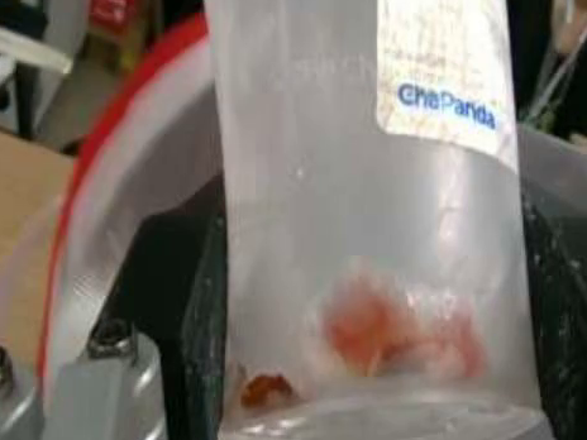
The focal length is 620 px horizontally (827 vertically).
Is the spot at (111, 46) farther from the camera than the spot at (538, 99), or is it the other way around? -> the spot at (111, 46)
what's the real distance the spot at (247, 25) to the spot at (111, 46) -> about 2.44 metres
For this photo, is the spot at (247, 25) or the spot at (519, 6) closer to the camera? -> the spot at (247, 25)
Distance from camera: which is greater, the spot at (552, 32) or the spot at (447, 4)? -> the spot at (552, 32)
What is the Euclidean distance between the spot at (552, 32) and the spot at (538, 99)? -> about 0.14 metres
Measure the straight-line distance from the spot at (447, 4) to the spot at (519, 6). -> about 1.57 metres
